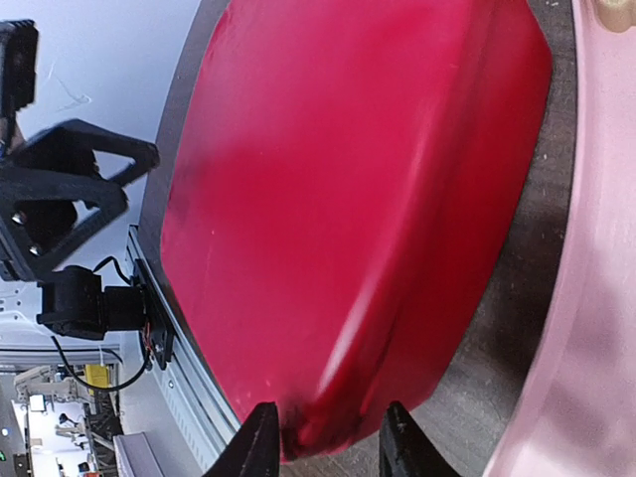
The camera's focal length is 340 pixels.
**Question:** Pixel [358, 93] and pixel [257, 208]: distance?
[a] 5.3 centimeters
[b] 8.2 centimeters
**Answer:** a

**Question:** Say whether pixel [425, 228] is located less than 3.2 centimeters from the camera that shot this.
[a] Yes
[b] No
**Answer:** b

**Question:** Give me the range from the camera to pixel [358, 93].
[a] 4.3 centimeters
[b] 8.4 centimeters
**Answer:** b

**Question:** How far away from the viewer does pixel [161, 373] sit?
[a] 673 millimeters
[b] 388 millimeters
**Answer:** b

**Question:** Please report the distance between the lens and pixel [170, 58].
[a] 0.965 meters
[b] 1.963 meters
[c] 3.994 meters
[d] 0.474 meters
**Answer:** d

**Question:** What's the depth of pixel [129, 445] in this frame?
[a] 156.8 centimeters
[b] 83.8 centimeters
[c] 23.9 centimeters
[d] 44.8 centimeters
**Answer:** d

